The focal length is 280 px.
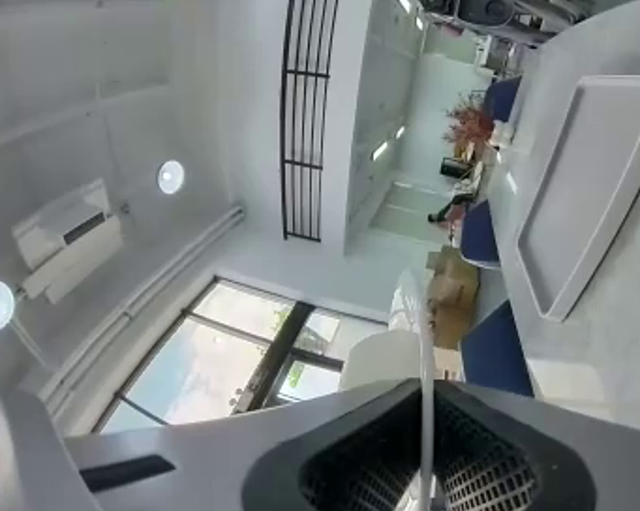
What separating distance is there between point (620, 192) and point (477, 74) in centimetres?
645.6

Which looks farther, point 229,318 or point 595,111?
point 229,318

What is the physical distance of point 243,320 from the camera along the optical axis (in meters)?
5.027

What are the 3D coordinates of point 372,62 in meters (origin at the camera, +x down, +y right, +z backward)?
(-3.033, 0.630, -3.961)

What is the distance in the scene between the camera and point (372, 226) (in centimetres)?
617.9

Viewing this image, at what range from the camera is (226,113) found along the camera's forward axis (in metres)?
4.973

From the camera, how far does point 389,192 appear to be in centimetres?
662.3

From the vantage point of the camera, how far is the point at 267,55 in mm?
4080

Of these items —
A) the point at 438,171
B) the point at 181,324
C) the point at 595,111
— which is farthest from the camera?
the point at 438,171

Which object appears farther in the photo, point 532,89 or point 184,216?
point 184,216

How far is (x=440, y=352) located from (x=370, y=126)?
403.5cm

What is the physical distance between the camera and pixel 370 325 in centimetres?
473.0

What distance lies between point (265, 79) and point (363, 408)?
5190mm

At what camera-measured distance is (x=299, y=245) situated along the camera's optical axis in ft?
19.625

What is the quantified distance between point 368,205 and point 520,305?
5.925 meters

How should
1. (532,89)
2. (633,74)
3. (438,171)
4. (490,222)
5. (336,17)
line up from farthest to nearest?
(438,171) > (336,17) > (490,222) > (532,89) > (633,74)

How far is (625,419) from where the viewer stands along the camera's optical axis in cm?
15.4

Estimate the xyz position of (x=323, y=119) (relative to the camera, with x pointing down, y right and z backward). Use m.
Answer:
(-2.165, -0.036, -4.424)

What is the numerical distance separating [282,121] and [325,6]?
1.897 metres

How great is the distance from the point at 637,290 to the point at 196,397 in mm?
4767

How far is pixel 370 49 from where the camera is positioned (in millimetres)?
3716

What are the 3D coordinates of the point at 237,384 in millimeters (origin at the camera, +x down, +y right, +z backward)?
(1799, -1250, -4109)

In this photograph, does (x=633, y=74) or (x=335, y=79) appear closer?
(x=633, y=74)
